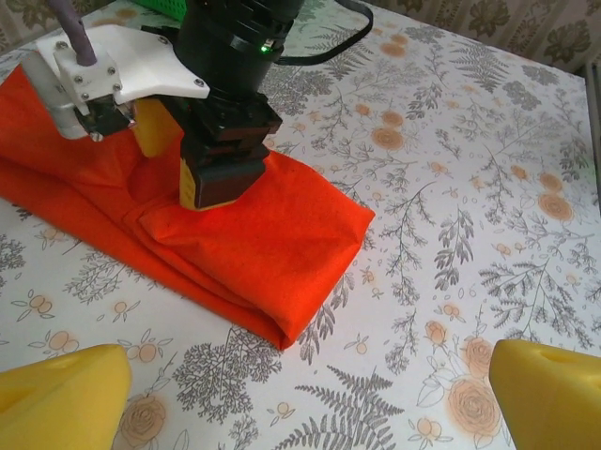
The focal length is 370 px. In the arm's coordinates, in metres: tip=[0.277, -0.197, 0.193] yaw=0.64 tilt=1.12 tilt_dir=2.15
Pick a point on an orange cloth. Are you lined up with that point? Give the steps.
Orange cloth: at (261, 260)
Where the gripper would land if lowered straight down: (276, 449)
Offset right in the picture ≈ -0.018 m
Offset up in the picture ≈ 0.120 m
Picture right, in the arm's axes = (cos(yaw), sin(yaw)) = (cos(0.64), sin(0.64)) = (0.802, 0.597)
Picture up, in the arm's axes = (-sin(yaw), cos(yaw)) = (-0.597, 0.802)
Move = offset right × picture right + offset up × picture up = -0.018 × (0.802, 0.597) + 0.120 × (-0.597, 0.802) = (-0.086, 0.085) m
Goal = tip + move = (0.277, -0.197) + (-0.086, 0.085) = (0.191, -0.112) m
Distance to move = √((-0.086)² + 0.085²) = 0.121 m
Lined up (within 0.02 m)? 0.121 ≥ 0.02, so no
